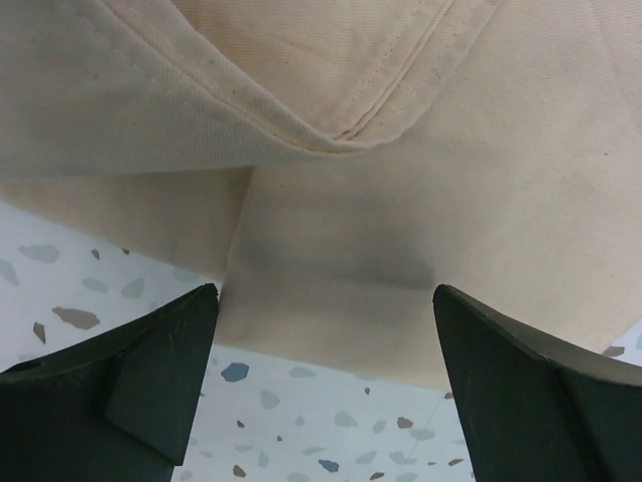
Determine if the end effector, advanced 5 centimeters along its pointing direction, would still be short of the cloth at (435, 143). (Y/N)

N

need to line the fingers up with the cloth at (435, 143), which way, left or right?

Right

